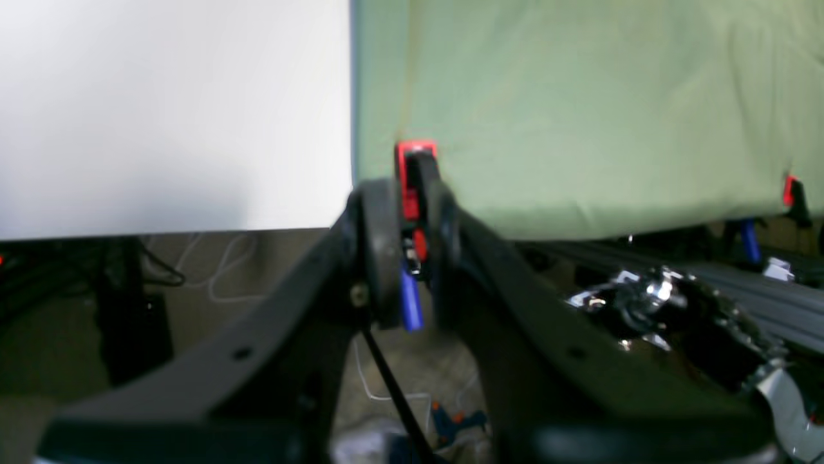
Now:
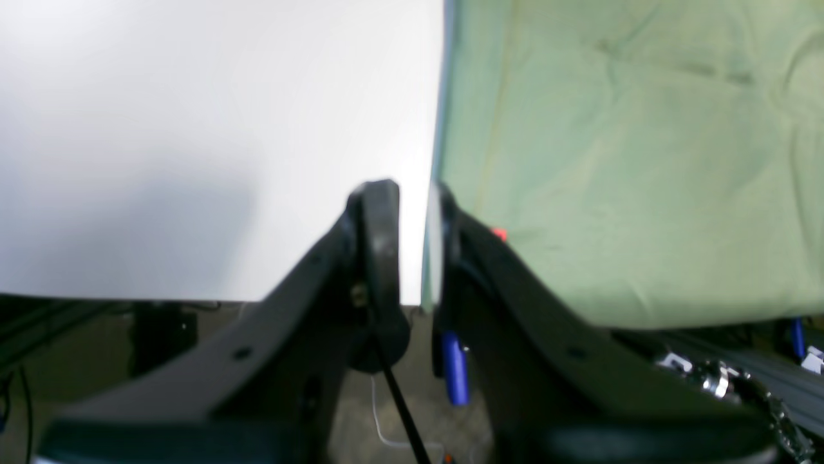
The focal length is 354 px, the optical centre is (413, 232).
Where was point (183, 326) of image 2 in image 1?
[149, 306]
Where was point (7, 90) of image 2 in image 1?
out of view
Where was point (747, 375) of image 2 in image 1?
[691, 277]
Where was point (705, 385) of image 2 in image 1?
[649, 290]
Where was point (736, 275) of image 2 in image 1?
[677, 179]
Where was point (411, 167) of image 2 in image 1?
[321, 80]
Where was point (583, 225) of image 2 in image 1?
[515, 134]
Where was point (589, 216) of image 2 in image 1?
[521, 125]
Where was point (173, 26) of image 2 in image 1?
out of view
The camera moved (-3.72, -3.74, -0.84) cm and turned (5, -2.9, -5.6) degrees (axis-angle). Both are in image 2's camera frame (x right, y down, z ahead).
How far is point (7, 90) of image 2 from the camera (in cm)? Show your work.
Same point in image 1: out of view, so can't triangulate
Depth ≈ 18.4 cm
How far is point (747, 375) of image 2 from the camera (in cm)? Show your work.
Same point in image 1: (691, 277)
Lens distortion: small
With the camera's turn undone = (691, 277) rotated by (-5, 2.9, 5.6) degrees = (719, 341)
Disparity in y = 341 − 375 = -34 px
Pixels from centre = 341 − 232 = 109 px
Depth = (focal length × move down − pixels from centre × move ahead) ÷ disparity = (354 × (-3.74) − 109 × (-0.84)) ÷ (-34) = (-1323.96 − (-91.56)) ÷ (-34) = -1232.4 ÷ (-34) = 36.2 cm
